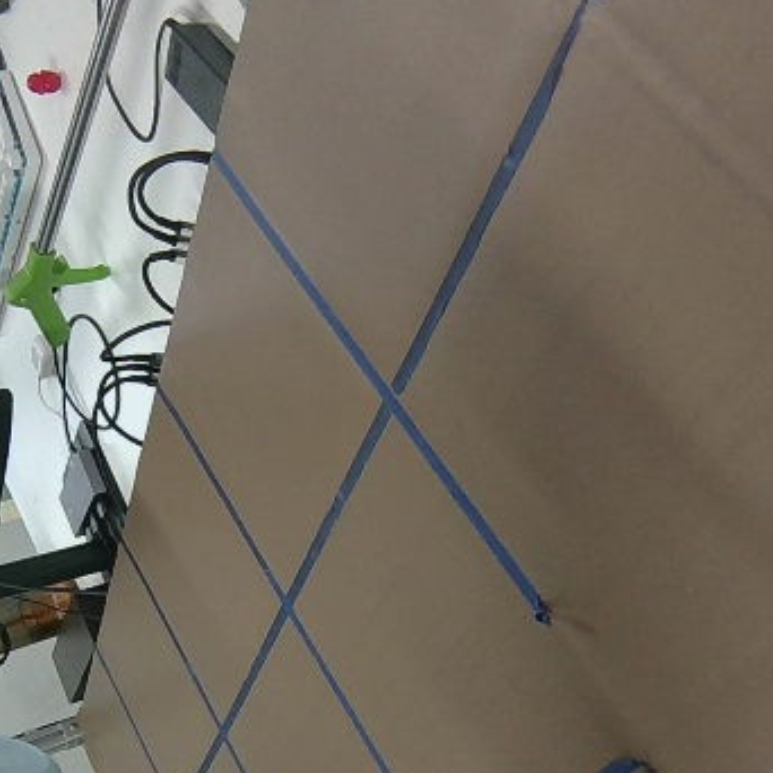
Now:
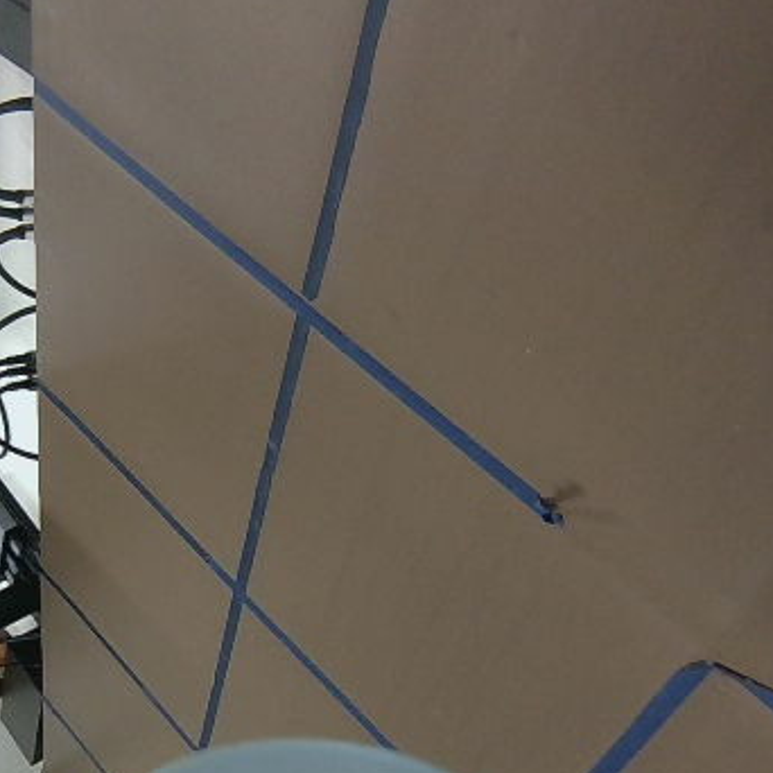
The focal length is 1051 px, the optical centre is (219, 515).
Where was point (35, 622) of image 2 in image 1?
[102, 580]
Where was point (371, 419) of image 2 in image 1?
[423, 499]
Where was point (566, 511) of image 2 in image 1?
[555, 615]
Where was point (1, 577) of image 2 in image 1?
[81, 532]
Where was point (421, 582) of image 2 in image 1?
[435, 638]
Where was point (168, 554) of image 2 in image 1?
[234, 558]
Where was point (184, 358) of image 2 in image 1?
[284, 405]
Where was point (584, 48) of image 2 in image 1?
[635, 280]
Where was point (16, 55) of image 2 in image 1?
[204, 112]
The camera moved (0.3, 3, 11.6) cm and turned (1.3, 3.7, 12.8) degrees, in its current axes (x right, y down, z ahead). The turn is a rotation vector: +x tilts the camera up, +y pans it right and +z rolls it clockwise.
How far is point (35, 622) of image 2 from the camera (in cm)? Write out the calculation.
Same point in image 1: (102, 580)
Lens distortion: small
Without the rotation = (102, 580) rotated by (-1.3, -3.7, -12.8) degrees = (53, 637)
Parallax in x = 53 - 35 = 18 px
Pixels from centre = 53 - 219 = -166 px
Depth = (focal length * move right - pixels from centre * move ahead) / parallax = (1051 * 0.3 - (-166) * 11.6) / 18 = (315.3 - (-1925.6)) / 18 = 2240.9 / 18 = 124.5 cm
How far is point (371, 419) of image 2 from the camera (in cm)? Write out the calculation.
Same point in image 1: (423, 499)
Lens distortion: small
Without the rotation = (423, 499) rotated by (-1.3, -3.7, -12.8) degrees = (348, 486)
Parallax in y = 486 - 419 = 67 px
Pixels from centre = 486 - 515 = -29 px
Depth = (focal length * move down - pixels from centre * move ahead) / parallax = (1051 * 3 - (-29) * 11.6) / 67 = (3153 - (-336.4)) / 67 = 3489.4 / 67 = 52.1 cm
